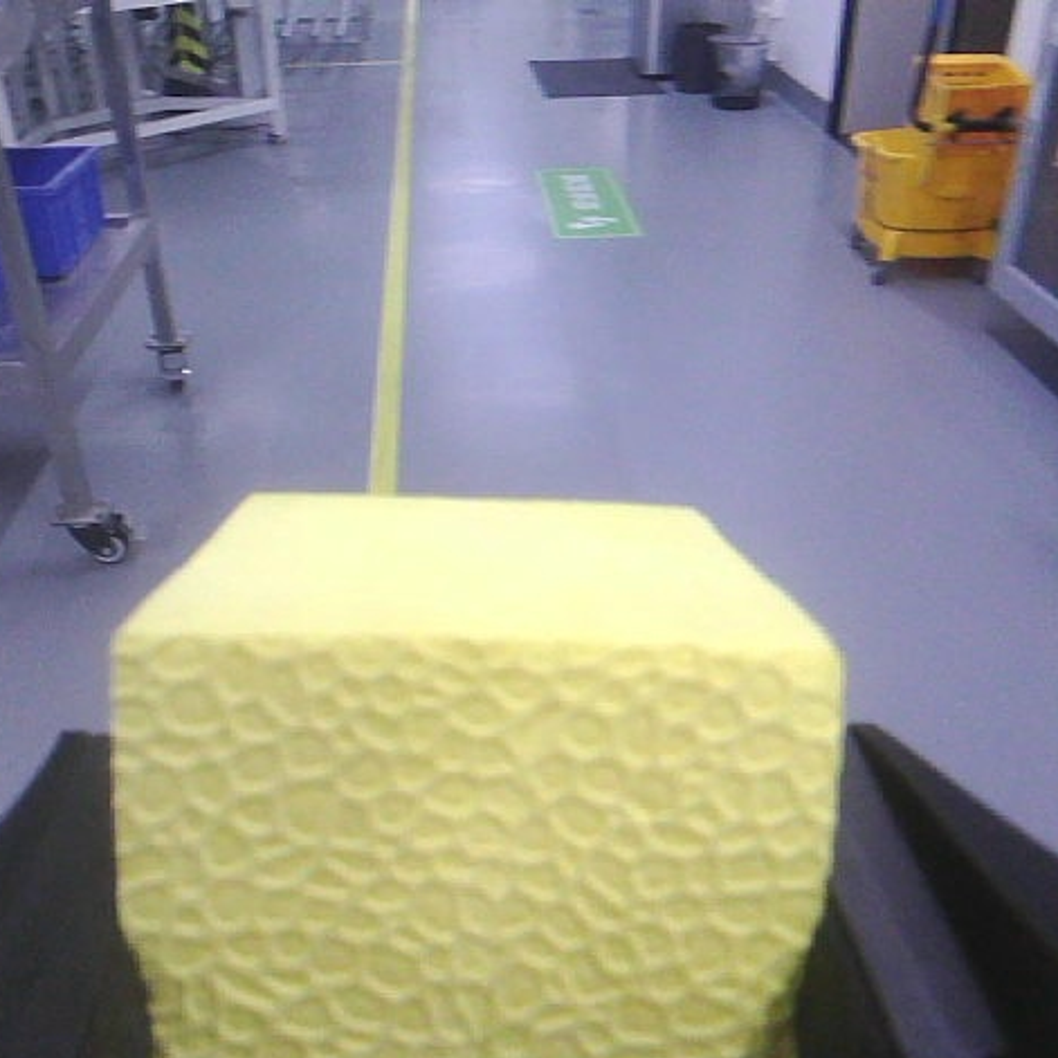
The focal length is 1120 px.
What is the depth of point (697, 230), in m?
3.306
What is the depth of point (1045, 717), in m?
1.547
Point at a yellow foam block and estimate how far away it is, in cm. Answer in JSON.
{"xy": [475, 789], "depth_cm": 8.7}
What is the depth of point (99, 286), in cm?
207.6
